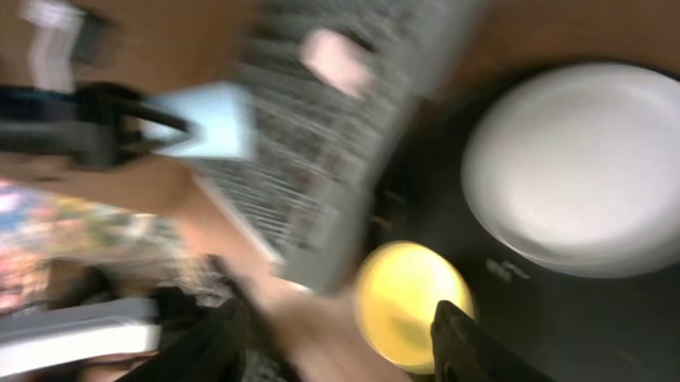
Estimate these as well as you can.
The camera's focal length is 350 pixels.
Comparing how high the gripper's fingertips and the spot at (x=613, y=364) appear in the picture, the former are higher.
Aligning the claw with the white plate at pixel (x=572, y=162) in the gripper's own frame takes 22.4 cm to the right and 4.1 cm down.
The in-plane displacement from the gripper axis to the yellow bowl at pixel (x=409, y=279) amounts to 8.2 cm to the right and 18.8 cm down.
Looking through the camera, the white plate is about 32.8 cm away.
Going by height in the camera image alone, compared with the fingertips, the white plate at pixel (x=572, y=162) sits higher.
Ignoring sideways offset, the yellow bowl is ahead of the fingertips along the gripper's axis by 24.7 cm.
